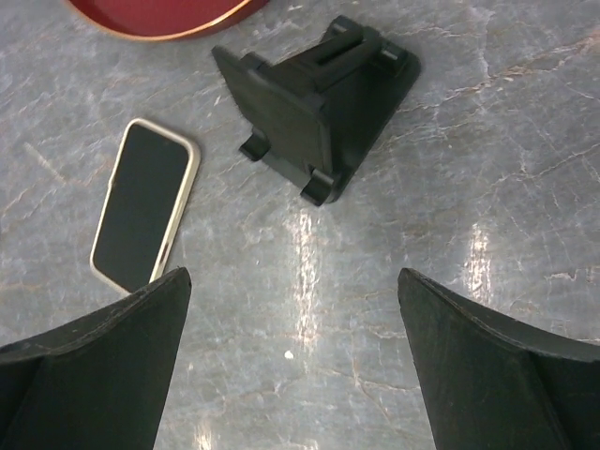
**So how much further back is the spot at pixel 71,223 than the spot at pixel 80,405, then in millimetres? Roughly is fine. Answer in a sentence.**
The depth of the spot at pixel 71,223 exceeds that of the spot at pixel 80,405 by 287 mm.

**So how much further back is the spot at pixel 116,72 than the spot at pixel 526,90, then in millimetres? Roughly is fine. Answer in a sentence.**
The depth of the spot at pixel 116,72 exceeds that of the spot at pixel 526,90 by 105 mm.

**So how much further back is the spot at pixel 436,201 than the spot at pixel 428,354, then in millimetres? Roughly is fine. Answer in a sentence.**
The depth of the spot at pixel 436,201 exceeds that of the spot at pixel 428,354 by 128 mm.

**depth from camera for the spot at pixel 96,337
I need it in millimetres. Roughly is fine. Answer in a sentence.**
The distance between the lens and the spot at pixel 96,337 is 82 mm.

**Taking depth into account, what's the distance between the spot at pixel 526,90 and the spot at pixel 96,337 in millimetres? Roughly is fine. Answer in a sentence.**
Measured in 3D, the distance from the spot at pixel 526,90 to the spot at pixel 96,337 is 253 mm.

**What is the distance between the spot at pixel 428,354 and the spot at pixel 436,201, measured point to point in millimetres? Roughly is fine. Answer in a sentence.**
The vector from the spot at pixel 428,354 to the spot at pixel 436,201 has a length of 149 mm.

